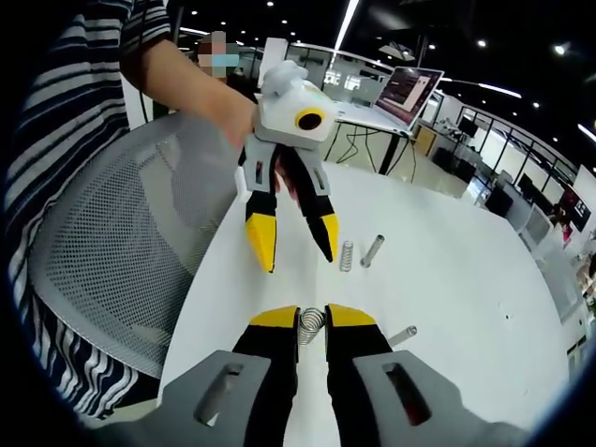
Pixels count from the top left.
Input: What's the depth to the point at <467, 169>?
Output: 347.6 centimeters
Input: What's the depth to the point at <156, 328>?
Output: 15.8 centimeters
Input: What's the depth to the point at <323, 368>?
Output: 16.4 centimeters
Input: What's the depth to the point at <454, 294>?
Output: 25.0 centimeters
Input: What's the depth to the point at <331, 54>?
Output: 378.6 centimeters
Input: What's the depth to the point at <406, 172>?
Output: 296.1 centimeters
